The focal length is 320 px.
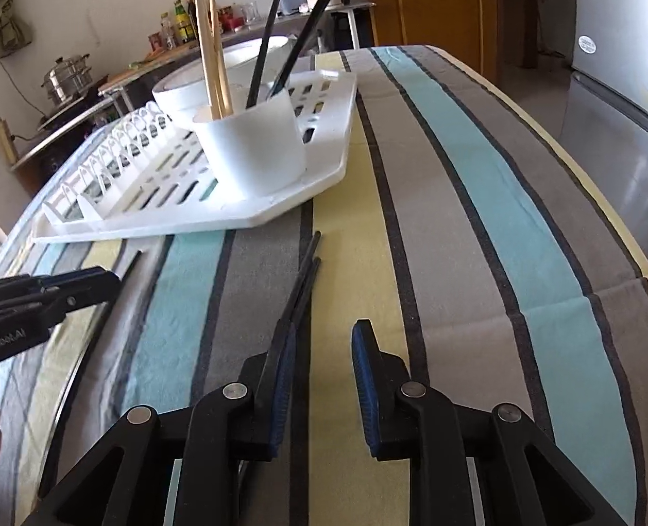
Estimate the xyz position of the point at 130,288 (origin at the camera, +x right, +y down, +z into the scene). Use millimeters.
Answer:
(-134, 19, 189)

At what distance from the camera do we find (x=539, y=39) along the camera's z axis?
1976mm

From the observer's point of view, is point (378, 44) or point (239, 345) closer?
point (239, 345)

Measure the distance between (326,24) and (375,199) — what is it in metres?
1.59

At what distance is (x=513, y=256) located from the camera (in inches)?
6.03

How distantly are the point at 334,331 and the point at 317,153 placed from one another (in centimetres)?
13.8

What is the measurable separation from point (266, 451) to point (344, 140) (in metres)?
0.21

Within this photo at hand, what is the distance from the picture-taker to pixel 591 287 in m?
0.13

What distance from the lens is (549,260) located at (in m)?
0.15

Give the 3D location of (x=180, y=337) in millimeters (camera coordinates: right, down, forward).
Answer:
(-78, 41, 158)

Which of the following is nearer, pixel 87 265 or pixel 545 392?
pixel 545 392

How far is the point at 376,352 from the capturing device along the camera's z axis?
0.319 feet

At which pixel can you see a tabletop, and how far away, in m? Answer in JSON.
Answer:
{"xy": [478, 194], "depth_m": 0.188}

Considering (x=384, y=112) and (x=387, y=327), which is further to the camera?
(x=384, y=112)

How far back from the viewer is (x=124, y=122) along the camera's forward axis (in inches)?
19.29

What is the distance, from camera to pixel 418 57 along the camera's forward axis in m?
0.40

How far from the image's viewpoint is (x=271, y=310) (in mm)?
161

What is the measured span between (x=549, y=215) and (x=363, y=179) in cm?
13.2
